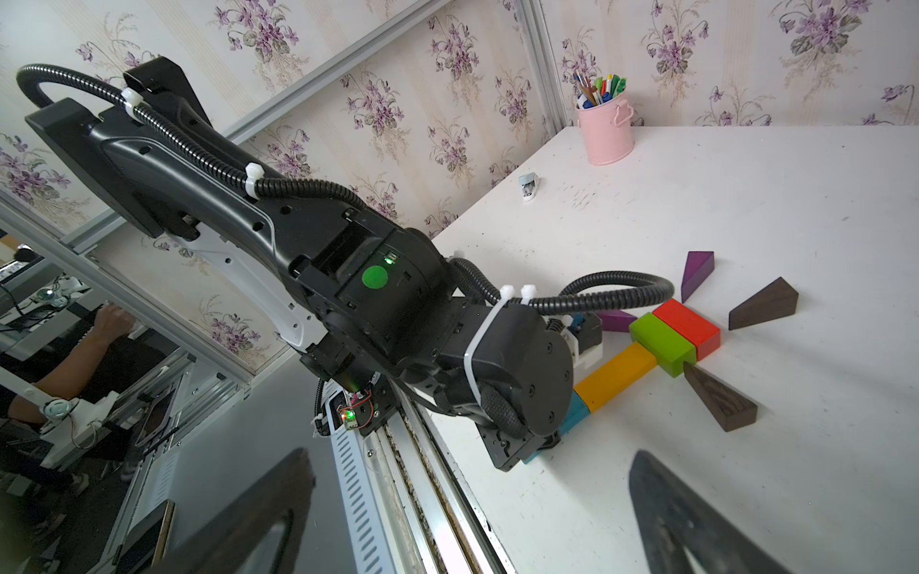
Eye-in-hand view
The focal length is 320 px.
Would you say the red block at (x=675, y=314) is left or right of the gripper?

right

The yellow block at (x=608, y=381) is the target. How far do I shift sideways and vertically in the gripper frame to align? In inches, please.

6 in to the right and 6 in down

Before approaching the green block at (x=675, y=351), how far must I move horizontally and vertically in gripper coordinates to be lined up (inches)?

9 in to the right and 5 in down

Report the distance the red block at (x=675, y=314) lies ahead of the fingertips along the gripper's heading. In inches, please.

roughly 10 in

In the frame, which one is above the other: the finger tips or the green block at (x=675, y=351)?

the green block at (x=675, y=351)

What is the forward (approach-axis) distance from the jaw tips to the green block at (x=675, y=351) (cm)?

roughly 21 cm

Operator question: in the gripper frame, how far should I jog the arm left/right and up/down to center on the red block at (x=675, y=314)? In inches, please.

9 in to the right and 4 in down

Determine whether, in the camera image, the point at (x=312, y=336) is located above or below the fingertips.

above

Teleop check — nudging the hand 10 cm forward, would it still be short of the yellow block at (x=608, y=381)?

yep

